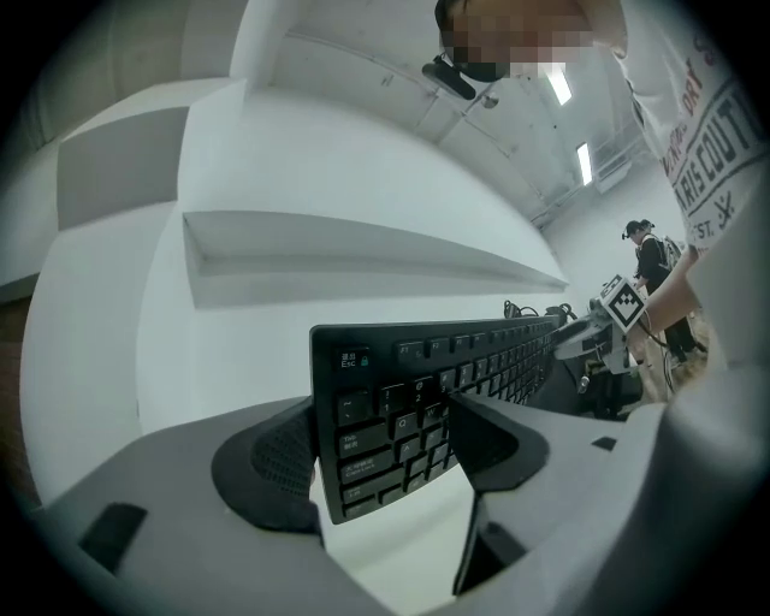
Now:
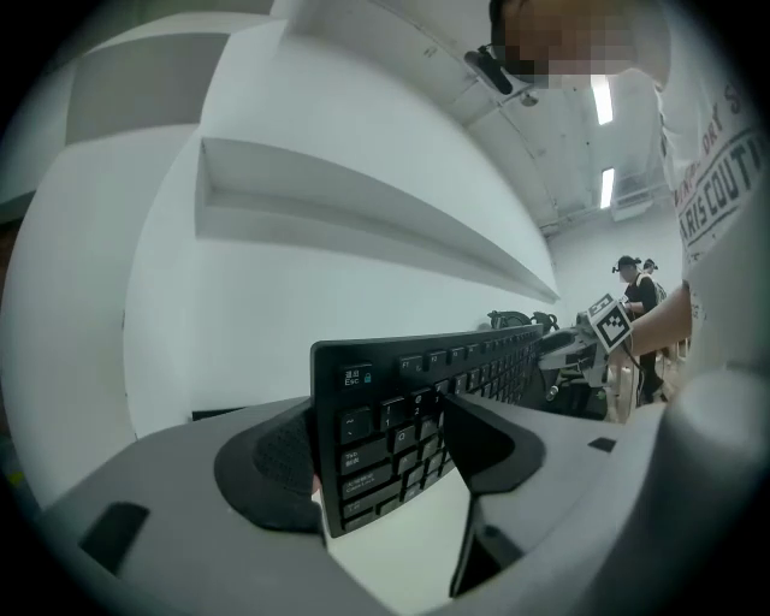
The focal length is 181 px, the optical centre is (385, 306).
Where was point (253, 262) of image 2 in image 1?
[254, 325]
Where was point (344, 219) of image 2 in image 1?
[336, 264]
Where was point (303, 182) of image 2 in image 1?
[288, 238]
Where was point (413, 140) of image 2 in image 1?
[387, 171]
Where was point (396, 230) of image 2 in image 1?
[389, 263]
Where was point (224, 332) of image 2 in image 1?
[236, 398]
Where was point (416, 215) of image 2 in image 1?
[406, 245]
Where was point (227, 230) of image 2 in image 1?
[224, 297]
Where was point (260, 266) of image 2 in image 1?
[261, 328]
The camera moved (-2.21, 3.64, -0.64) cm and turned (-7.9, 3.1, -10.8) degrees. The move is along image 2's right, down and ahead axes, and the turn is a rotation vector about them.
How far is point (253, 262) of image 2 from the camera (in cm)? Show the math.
In image 1: (254, 325)
Lens distortion: too large to triangulate
Depth ~ 36.1 cm
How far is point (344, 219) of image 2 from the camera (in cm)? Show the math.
In image 1: (336, 264)
Lens distortion: small
Without the rotation = (336, 264) rotated by (7.9, -3.1, 10.8) degrees = (335, 226)
Shift in x = 335 - 344 = -9 px, too small to triangulate
Depth ~ 52.4 cm
